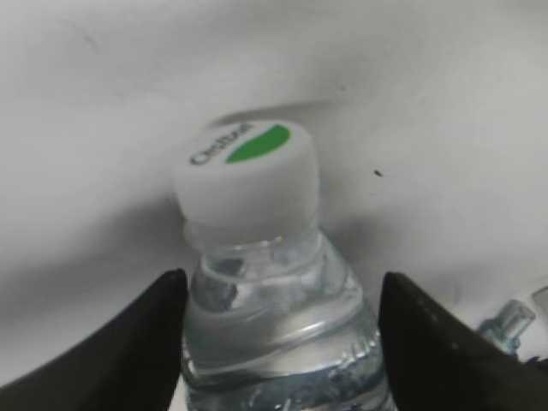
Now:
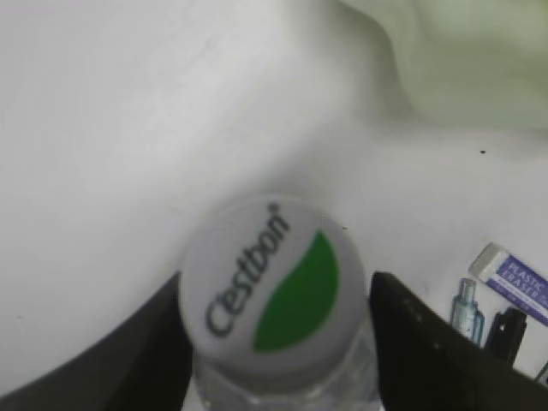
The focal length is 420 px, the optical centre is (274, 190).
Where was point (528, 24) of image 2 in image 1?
out of view
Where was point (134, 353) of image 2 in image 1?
on the gripper
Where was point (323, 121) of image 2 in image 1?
out of view
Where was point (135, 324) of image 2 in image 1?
on the gripper
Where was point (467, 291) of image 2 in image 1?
[515, 323]
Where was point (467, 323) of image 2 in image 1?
hidden
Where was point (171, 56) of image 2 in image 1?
out of view
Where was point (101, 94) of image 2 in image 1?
out of view
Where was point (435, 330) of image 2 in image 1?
on the gripper
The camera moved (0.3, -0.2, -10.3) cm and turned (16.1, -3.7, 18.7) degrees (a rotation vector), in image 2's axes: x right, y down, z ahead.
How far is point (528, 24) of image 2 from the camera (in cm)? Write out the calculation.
In image 1: out of view, so can't triangulate
Depth ≈ 19.6 cm
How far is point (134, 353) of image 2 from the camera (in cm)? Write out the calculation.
In image 1: it moves with the camera, so can't triangulate
Depth ≈ 7.8 cm
